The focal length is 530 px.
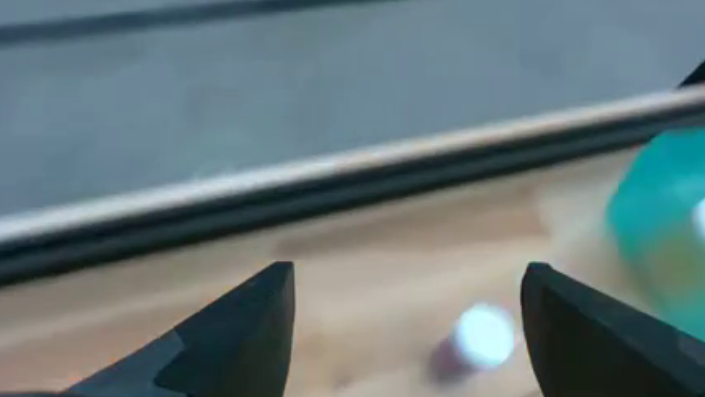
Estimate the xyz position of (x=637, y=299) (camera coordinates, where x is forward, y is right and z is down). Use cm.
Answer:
(32.1, 17.4, 6.2)

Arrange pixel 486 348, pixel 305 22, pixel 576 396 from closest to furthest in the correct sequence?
pixel 576 396 → pixel 486 348 → pixel 305 22

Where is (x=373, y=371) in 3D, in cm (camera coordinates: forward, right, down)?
(27.7, 1.1, 9.0)

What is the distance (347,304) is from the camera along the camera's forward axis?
0.962 feet

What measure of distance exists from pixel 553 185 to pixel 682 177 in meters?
0.09

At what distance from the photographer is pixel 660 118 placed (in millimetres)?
386

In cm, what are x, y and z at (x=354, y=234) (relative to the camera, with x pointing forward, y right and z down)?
(31.6, 0.1, 2.1)

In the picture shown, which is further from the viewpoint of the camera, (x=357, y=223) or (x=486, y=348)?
(x=357, y=223)

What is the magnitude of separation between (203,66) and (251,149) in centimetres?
30.3

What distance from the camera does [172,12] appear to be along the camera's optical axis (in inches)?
60.00

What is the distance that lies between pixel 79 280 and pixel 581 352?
26.6 cm

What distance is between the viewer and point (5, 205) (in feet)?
3.81

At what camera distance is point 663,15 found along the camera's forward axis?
186.1cm

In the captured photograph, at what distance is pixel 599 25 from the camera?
1.78 meters

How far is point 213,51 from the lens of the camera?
1471 millimetres

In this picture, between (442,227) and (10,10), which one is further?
(10,10)

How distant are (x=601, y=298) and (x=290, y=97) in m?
1.39

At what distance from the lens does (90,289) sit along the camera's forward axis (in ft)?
0.91

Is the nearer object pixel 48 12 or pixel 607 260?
pixel 607 260

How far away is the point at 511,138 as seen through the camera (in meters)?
0.35

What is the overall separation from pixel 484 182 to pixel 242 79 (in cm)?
119.4

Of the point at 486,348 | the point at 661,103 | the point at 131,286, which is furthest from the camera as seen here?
the point at 661,103

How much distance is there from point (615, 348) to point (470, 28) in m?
1.73
